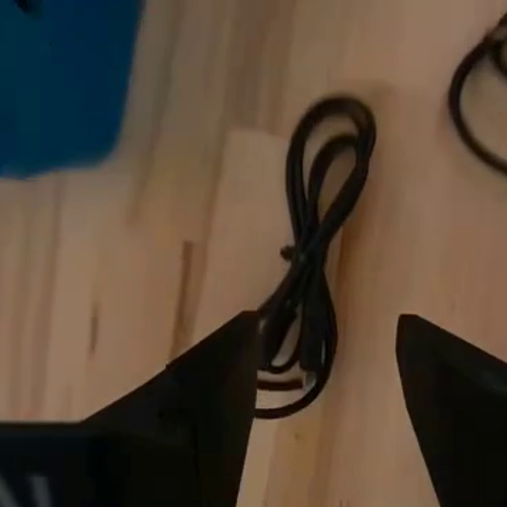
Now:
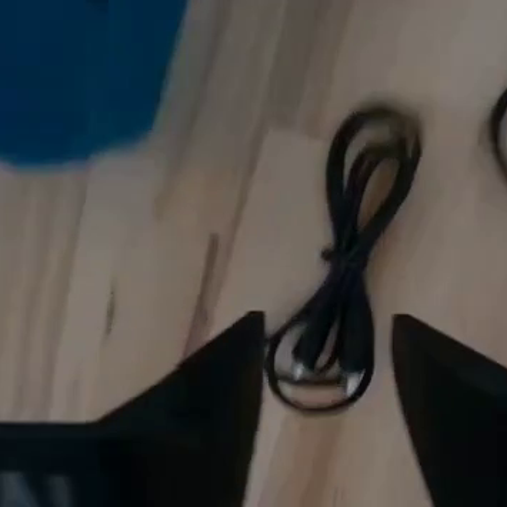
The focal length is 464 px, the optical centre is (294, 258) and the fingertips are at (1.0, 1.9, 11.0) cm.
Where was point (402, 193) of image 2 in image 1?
[364, 180]
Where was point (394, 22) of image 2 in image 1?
[343, 13]
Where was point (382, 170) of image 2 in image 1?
[339, 162]
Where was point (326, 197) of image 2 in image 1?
[287, 194]
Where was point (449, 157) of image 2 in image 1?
[411, 139]
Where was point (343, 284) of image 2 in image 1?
[301, 280]
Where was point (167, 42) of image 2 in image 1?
[126, 55]
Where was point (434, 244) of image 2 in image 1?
[407, 230]
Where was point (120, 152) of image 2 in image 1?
[89, 166]
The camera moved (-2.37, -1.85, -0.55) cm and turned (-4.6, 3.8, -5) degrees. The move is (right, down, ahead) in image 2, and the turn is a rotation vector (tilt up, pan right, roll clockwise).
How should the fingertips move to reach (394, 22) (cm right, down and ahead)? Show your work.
In image 1: (343, 13)
Lens distortion: small
Corrected for the turn = (343, 13) rotated by (4.6, -3.8, 5) degrees = (337, -31)
Parallax in x = 337 − 394 = -57 px
Pixels from centre = 337 − 294 = 43 px
Depth = (focal length × move right − pixels from centre × move ahead) ÷ parallax = (464 × (-2.37) − 43 × (-0.55)) ÷ (-57) = (-1099.68 − (-23.65)) ÷ (-57) = -1076.03 ÷ (-57) = 18.9 cm
Right of the camera = (x − centre x) × depth ÷ focal length = (394 − 294) × 18.9 ÷ 464 = 4.1 cm
Down from the camera = (y − centre y) × depth ÷ focal length = (22 − 258) × 18.9 ÷ 464 = -9.6 cm
From the fingertips = (right, down, depth) − fingertips = (4.1, -9.6, 18.9) − (1.0, 1.9, 11.0) = (3.1, -11.5, 7.9) cm
Would the fingertips close on that exact spot? no
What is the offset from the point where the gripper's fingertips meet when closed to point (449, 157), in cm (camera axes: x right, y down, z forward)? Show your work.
In image 1: (411, 139)
Lens distortion: small
Corrected for the turn = (411, 139) rotated by (4.6, -3.8, 5) degrees = (393, 110)
Parallax in x = 393 − 449 = -56 px
Pixels from centre = 393 − 294 = 99 px
Depth = (focal length × move right − pixels from centre × move ahead) ÷ parallax = (464 × (-2.37) − 99 × (-0.55)) ÷ (-56) = (-1099.68 − (-54.45)) ÷ (-56) = -1045.23 ÷ (-56) = 18.7 cm
Right of the camera = (x − centre x) × depth ÷ focal length = (449 − 294) × 18.7 ÷ 464 = 6.2 cm
Down from the camera = (y − centre y) × depth ÷ focal length = (157 − 258) × 18.7 ÷ 464 = -4.1 cm
From the fingertips = (right, down, depth) − fingertips = (6.2, -4.1, 18.7) − (1.0, 1.9, 11.0) = (5.2, -6.0, 7.7) cm
Would the fingertips close on that exact spot? no
